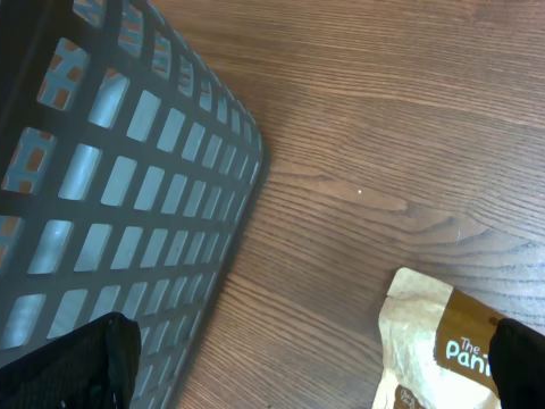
What distance is the dark grey slotted plastic basket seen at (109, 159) from the robot's fingertips? -> 137 mm
